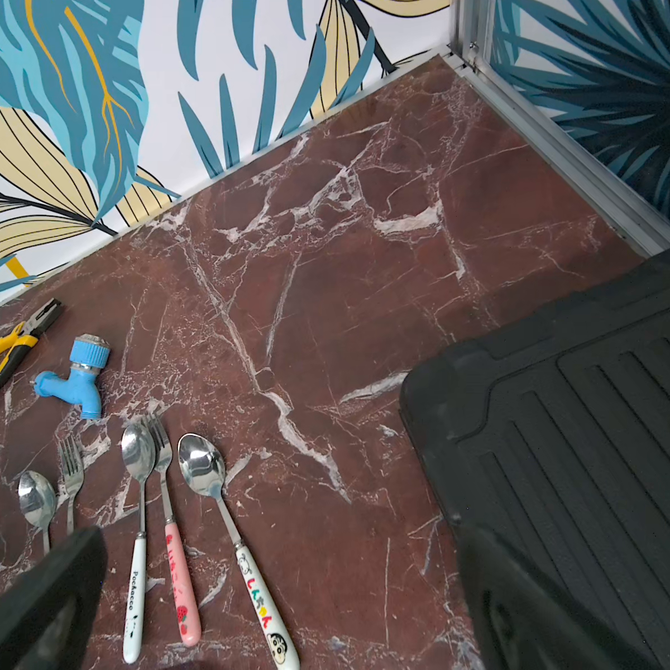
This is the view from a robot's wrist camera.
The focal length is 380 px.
**distance left right from fingers to the white-handled spoon at pixel 133,590?
[A] 122 mm to the left
[B] 122 mm to the right**
A

**Along the line the hand is pointing, how far ahead of the fingertips does the white-handled spoon at pixel 133,590 lie?
[A] 87 mm
[B] 124 mm**
B

